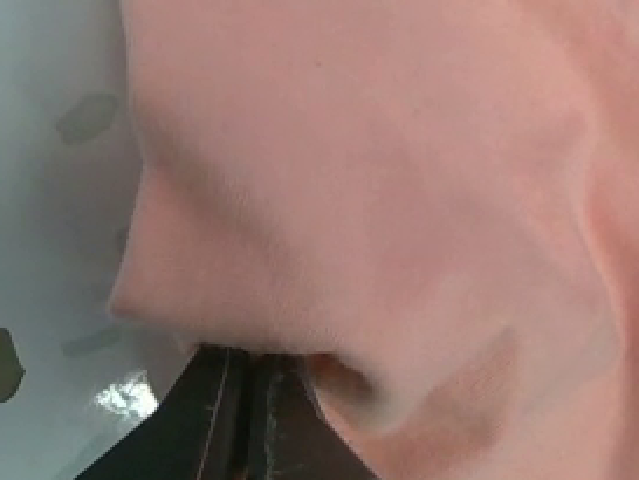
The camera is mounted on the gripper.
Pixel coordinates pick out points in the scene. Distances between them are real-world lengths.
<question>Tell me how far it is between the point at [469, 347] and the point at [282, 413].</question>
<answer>roughly 83 millimetres</answer>
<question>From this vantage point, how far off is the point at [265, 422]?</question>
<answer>It's 104 millimetres away.</answer>
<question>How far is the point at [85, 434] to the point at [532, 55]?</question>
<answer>Looks like 112 millimetres.</answer>
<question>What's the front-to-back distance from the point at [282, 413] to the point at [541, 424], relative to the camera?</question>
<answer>The point at [541, 424] sits 92 millimetres further back.</answer>
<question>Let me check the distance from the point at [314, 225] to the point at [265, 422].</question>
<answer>Straight line: 64 millimetres.</answer>
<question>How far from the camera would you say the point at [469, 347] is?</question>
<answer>Roughly 183 millimetres.</answer>
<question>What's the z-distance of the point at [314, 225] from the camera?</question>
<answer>The depth is 163 millimetres.</answer>
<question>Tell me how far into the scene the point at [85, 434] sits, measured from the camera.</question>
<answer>I'd say 169 millimetres.</answer>
